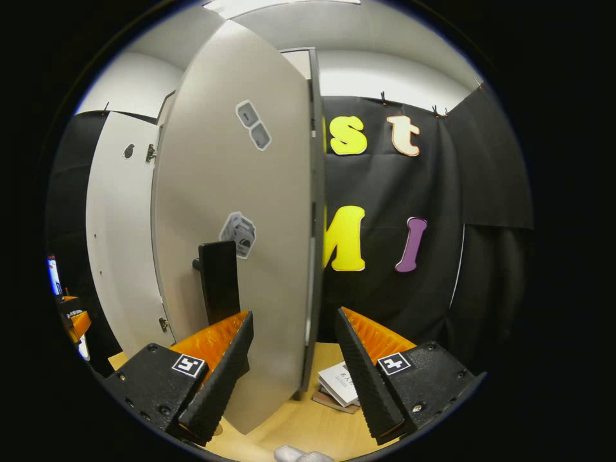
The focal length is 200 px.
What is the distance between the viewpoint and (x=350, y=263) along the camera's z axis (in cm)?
88.3

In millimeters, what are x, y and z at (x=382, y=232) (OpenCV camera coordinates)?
(348, 3, 854)

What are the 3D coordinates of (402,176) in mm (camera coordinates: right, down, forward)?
(464, -309, 818)

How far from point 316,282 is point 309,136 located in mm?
304

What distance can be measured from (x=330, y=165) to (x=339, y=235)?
37.1 centimetres

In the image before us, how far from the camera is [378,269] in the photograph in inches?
34.22

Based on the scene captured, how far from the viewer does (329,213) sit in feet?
2.895

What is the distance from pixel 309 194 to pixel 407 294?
86.2 centimetres

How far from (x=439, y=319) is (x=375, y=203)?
879 millimetres

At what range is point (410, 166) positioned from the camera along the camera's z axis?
806mm

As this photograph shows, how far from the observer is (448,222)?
790 mm

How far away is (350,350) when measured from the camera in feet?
0.323

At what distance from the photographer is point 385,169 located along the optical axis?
0.827m

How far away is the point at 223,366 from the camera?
2.62 inches

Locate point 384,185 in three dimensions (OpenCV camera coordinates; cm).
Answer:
(36.2, -24.5, 83.5)

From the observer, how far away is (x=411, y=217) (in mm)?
830

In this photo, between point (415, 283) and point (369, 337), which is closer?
point (369, 337)

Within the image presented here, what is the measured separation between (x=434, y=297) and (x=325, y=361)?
706mm

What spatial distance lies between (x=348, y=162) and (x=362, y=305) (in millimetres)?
791

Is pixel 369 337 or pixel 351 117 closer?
pixel 369 337

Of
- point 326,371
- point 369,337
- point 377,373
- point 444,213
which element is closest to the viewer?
point 377,373

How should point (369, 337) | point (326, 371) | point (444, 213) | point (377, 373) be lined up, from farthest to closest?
point (444, 213)
point (326, 371)
point (369, 337)
point (377, 373)

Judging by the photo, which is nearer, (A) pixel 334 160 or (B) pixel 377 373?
(B) pixel 377 373
